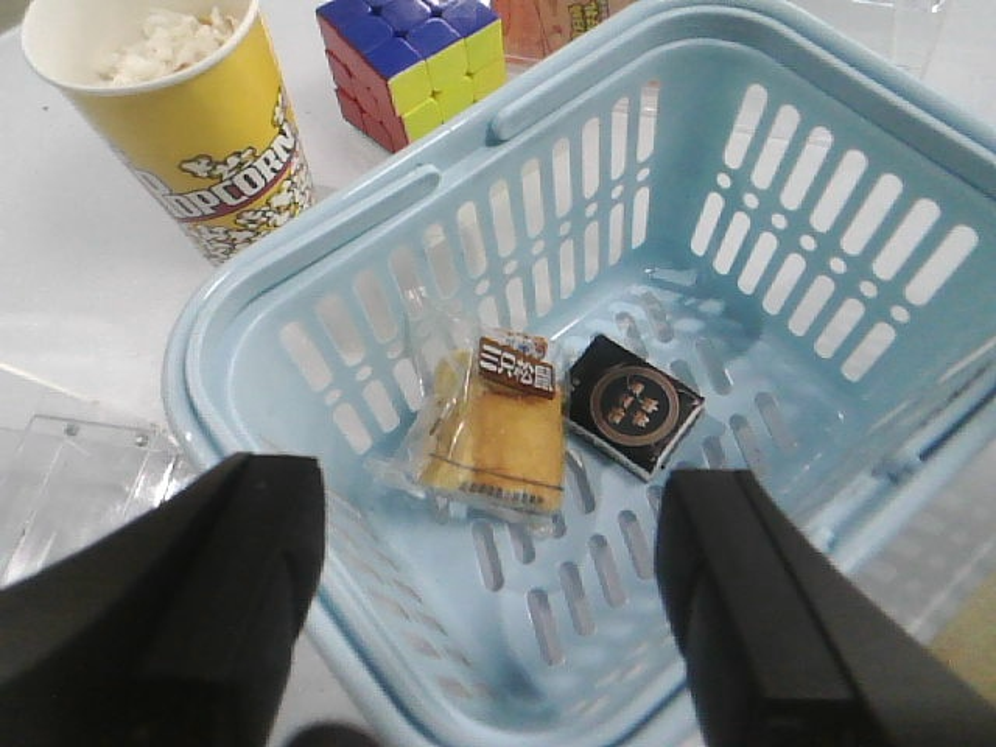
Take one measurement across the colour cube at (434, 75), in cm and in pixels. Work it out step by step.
Physical size ≈ 11.9 cm
Edges: (333, 75), (505, 75)
Apparent size = 505 − 333 = 172 px
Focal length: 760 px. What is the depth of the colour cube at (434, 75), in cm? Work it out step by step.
Depth = focal length × physical size ÷ apparent size = 760 × 11.9 ÷ 172 = 52.6 cm
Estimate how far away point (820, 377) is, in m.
0.44
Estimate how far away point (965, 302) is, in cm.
33.4
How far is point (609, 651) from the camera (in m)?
0.39
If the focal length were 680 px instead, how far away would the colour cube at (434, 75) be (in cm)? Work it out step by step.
Depth = focal length × physical size ÷ apparent size = 680 × 11.9 ÷ 172 = 47.0 cm
